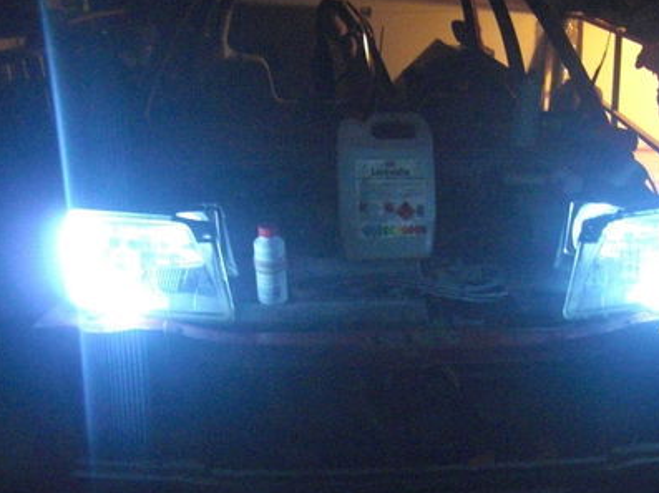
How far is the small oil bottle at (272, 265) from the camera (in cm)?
165.0
